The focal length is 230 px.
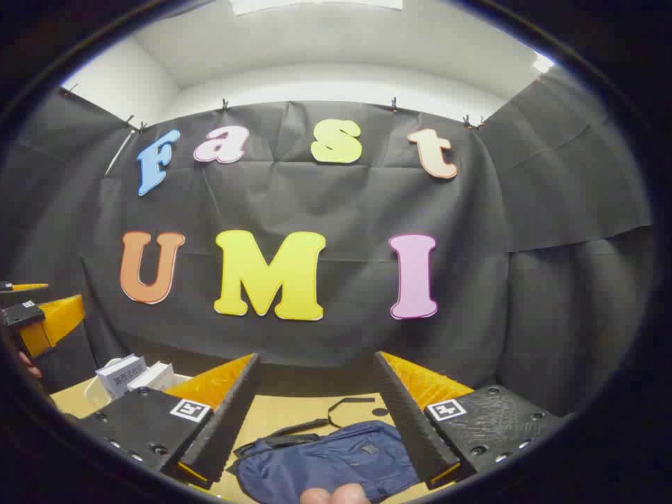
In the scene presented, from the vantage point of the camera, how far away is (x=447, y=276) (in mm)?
728

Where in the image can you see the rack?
(93, 392)

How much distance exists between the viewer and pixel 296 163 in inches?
31.01

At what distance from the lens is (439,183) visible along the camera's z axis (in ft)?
2.64

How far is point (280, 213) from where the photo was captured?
2.433 feet

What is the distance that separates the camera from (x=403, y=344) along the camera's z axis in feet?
2.24

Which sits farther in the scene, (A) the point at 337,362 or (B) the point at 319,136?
(B) the point at 319,136

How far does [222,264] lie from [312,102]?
891 mm

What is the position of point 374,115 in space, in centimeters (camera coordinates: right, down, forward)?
(18.7, -69.5, 86.4)

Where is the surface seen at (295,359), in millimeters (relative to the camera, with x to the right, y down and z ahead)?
(-122, 379, 642)

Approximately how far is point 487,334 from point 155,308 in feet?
4.08

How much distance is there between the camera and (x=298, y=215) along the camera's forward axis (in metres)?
0.75

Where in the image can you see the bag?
[327, 459]

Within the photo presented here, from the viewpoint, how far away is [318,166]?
2.589 ft

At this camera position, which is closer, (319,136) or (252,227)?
(252,227)

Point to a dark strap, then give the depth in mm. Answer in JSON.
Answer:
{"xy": [313, 427], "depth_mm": 497}

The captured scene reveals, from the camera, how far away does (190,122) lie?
0.78 metres

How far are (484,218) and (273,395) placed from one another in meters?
1.09

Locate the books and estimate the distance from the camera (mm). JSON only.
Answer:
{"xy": [131, 375], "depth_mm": 282}

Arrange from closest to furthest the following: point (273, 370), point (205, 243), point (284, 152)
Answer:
point (273, 370) → point (205, 243) → point (284, 152)

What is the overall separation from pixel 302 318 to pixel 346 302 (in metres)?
0.15
